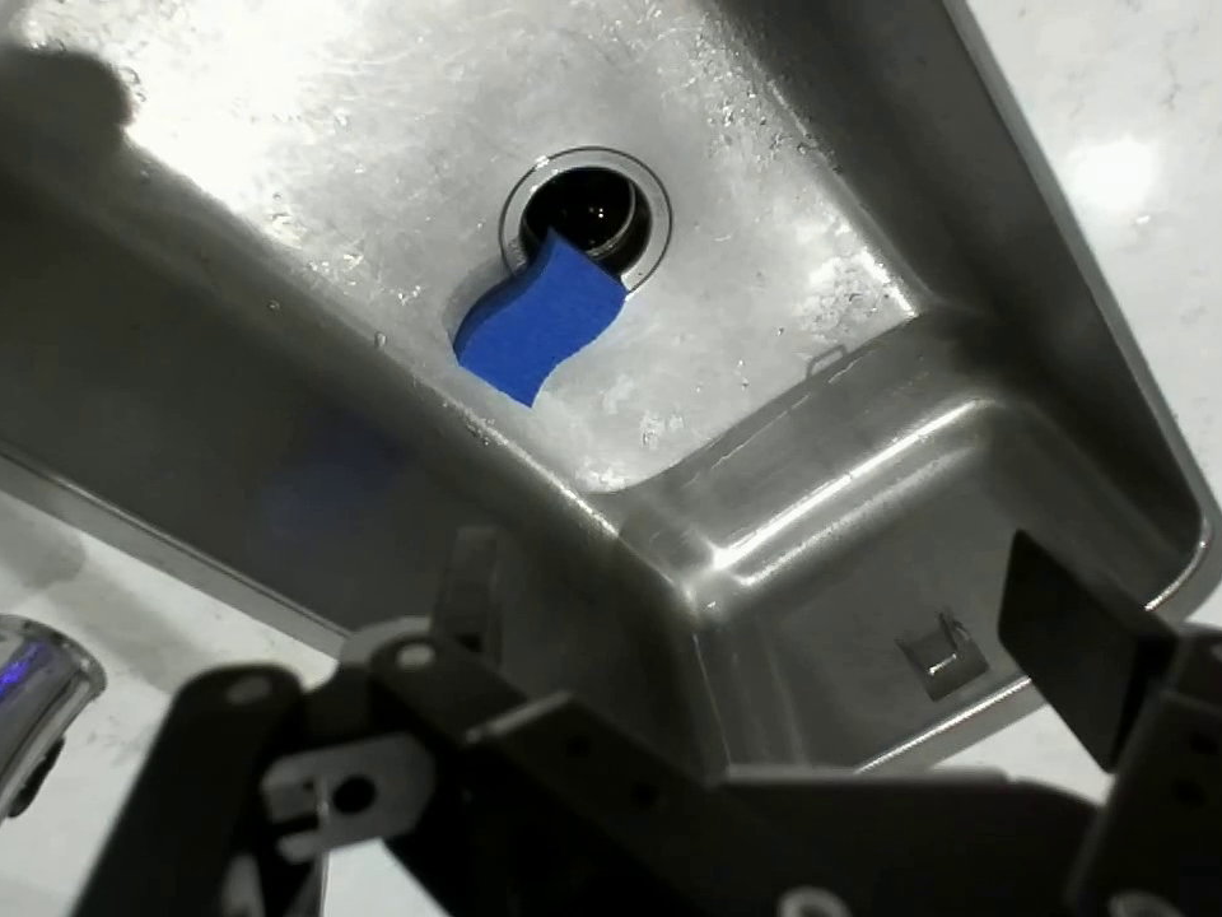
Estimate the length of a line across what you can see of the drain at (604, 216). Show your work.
Physical size: about 11.4 cm
Endpoints: (508, 202), (670, 227)
Apparent size = sqrt((670 - 508)^2 + (227 - 202)^2) = 164 px
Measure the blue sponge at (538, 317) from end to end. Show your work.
Physical size: about 11.2 cm
Endpoints: (480, 378), (592, 263)
Apparent size = sqrt((592 - 480)^2 + (378 - 263)^2) = 161 px
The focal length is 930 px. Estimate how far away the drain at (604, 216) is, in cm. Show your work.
Distance = focal length * physical size / apparent size = 930 * 11.4 / 164 = 64.6 cm
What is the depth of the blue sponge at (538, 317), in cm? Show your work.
Distance = focal length * physical size / apparent size = 930 * 11.2 / 161 = 64.7 cm
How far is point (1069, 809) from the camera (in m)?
0.093
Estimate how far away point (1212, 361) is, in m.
0.469
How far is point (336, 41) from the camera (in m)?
0.532
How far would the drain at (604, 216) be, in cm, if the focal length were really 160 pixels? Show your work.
Distance = focal length * physical size / apparent size = 160 * 11.4 / 164 = 11.1 cm
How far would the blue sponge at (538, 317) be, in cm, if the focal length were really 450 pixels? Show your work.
Distance = focal length * physical size / apparent size = 450 * 11.2 / 161 = 31.3 cm
